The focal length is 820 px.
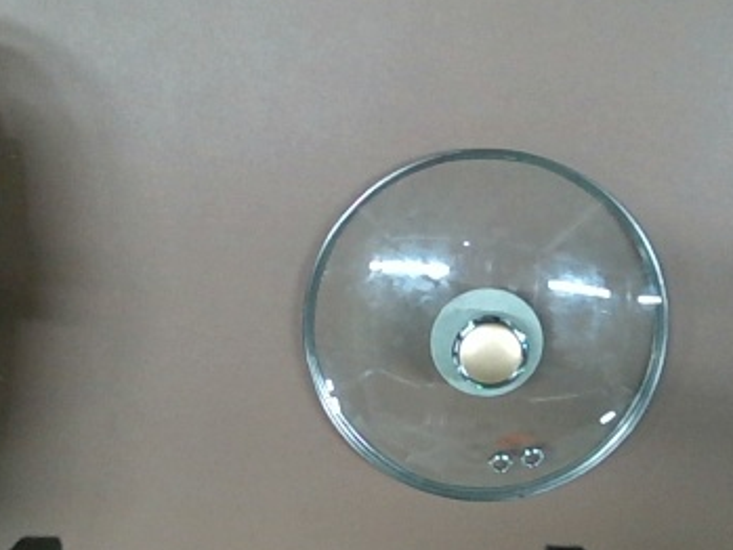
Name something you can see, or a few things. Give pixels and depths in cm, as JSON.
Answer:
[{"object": "lid", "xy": [393, 318], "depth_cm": 55.0}]

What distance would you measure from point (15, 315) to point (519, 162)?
36.3 cm

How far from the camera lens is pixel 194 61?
1.754 ft

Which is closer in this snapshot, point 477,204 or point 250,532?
point 477,204

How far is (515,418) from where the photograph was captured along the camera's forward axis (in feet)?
1.822

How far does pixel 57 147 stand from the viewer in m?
0.549

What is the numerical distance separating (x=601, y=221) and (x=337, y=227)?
17.3cm

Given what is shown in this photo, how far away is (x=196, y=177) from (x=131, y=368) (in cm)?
14.3

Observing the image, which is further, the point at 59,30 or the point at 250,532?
the point at 250,532

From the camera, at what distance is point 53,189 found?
554 mm

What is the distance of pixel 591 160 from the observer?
0.528 metres

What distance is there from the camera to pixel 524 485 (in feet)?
1.842

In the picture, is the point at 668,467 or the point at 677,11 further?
the point at 668,467

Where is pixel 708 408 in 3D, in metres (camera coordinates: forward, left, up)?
(0.547, -0.230, -0.090)

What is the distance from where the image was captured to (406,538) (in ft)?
1.890

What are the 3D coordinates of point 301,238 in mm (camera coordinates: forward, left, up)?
(548, 44, 25)

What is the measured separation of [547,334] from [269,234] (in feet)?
0.648

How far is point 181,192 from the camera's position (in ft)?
1.800
